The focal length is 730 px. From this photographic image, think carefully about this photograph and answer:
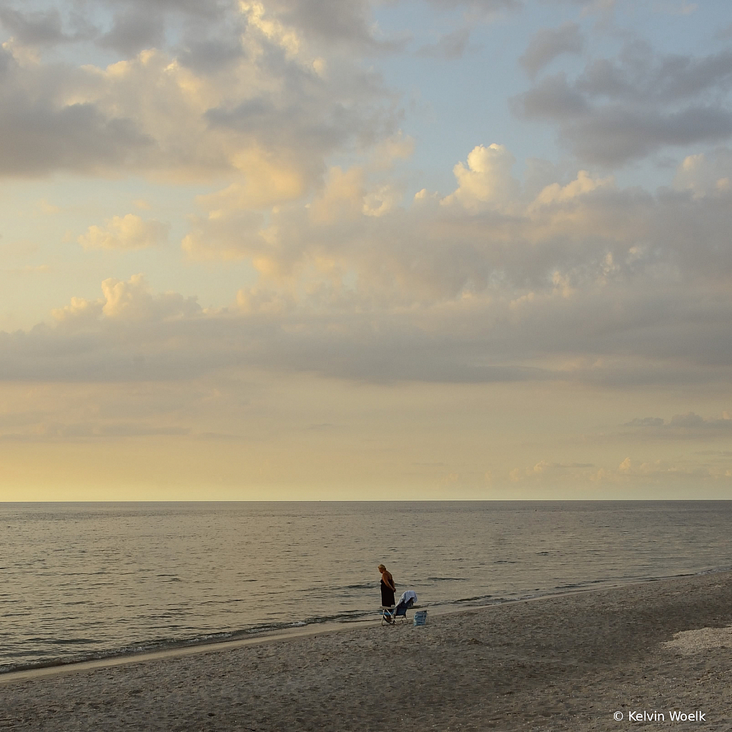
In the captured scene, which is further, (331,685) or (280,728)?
(331,685)

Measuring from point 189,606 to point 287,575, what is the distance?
651 inches

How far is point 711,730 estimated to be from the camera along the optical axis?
12641 mm

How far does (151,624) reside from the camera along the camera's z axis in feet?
116

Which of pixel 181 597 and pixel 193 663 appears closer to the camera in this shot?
pixel 193 663

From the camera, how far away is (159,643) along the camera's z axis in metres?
30.2

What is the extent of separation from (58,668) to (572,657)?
58.9ft

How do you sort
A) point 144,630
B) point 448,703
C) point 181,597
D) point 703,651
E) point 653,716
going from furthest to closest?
1. point 181,597
2. point 144,630
3. point 703,651
4. point 448,703
5. point 653,716

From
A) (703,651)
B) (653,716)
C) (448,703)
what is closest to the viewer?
(653,716)

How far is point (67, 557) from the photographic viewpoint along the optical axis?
7944 cm

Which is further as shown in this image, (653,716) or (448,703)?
(448,703)

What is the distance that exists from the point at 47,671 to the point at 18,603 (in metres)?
20.7

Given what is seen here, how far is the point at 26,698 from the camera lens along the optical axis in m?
18.6

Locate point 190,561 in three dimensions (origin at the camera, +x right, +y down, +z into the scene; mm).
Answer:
(-17193, 19154, 71375)

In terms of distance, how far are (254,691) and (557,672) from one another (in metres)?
8.05

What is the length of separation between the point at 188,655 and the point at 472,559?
48657 millimetres

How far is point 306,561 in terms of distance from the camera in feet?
228

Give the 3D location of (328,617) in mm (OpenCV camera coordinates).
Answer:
(-1874, 12581, 36375)

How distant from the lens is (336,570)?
201 ft

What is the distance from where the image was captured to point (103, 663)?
2648 centimetres

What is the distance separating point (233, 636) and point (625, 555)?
52.5 metres

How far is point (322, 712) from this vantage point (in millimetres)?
16547

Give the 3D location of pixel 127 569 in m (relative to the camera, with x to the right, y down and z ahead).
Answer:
(-20.86, 17.80, 63.75)
